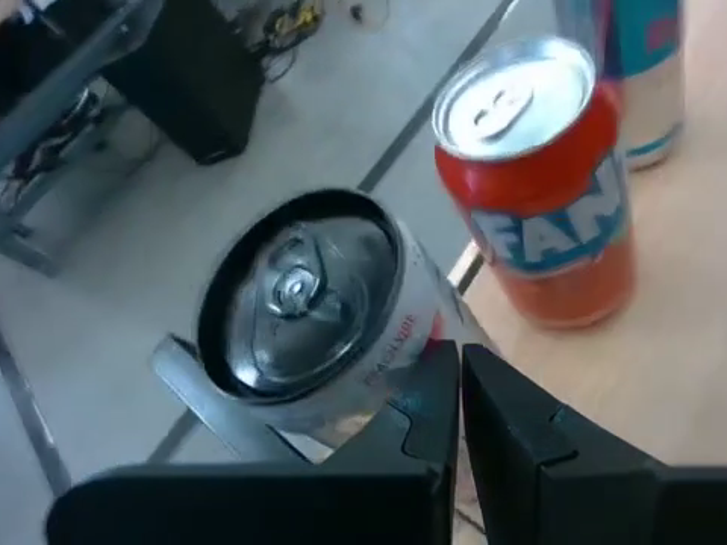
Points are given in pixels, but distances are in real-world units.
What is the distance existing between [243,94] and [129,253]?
0.88m

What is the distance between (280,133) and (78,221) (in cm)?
125.1

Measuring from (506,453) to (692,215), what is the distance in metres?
0.22

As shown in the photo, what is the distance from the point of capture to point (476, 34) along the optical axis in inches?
73.49

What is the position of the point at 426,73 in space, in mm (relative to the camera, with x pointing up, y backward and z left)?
(774, -1894, -247)

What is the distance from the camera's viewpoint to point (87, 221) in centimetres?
260.8

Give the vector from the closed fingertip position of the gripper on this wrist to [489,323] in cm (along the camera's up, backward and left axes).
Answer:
(-0.7, -14.7, -4.6)

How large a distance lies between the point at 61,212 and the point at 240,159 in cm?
123.4

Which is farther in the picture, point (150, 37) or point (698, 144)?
point (150, 37)

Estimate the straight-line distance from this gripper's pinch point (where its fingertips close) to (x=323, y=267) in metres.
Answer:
0.04

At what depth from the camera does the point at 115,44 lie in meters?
1.97

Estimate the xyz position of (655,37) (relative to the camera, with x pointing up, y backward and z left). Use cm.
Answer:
(10.0, -19.6, -12.4)

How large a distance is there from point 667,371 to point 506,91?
0.14m

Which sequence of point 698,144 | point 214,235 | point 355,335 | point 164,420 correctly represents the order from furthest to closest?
point 214,235 > point 164,420 > point 698,144 > point 355,335

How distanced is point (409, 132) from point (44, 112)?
5.147 feet

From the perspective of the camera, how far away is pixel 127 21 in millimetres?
2049

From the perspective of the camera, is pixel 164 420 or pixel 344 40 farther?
pixel 344 40

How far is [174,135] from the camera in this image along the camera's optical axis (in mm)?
2176

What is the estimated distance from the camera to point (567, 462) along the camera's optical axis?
55 mm

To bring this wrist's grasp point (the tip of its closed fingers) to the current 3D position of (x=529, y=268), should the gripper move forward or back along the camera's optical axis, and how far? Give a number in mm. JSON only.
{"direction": "forward", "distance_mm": 76}

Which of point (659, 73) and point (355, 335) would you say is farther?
point (659, 73)

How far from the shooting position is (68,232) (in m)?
2.65

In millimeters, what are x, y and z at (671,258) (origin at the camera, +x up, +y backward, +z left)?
(7, -223, -150)

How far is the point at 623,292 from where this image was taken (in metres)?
0.21

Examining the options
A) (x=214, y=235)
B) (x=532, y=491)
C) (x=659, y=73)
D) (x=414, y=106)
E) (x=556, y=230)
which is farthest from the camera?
(x=214, y=235)

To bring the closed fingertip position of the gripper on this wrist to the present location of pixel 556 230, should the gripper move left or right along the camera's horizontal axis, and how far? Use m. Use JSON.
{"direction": "right", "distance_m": 0.044}

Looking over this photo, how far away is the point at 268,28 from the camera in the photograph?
2.69m
